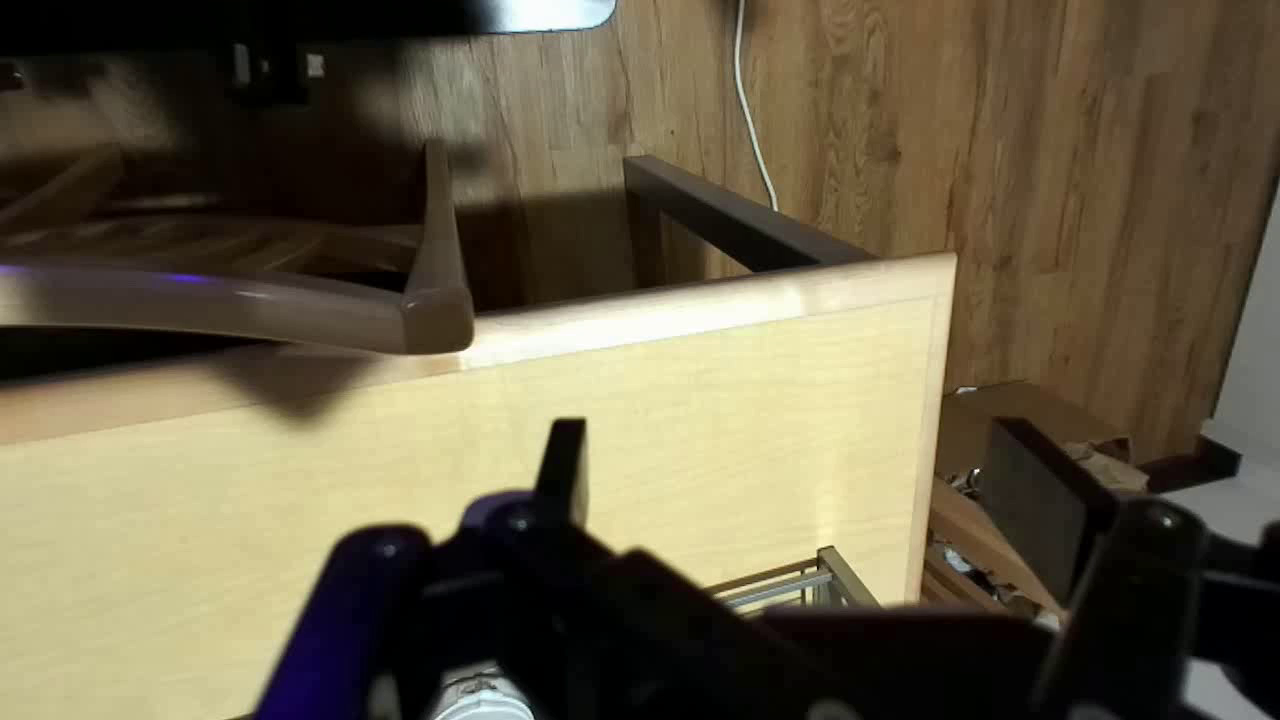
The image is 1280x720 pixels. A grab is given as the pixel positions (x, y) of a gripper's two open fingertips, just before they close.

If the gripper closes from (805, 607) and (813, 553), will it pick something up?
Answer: Yes

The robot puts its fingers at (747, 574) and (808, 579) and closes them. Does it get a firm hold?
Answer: No

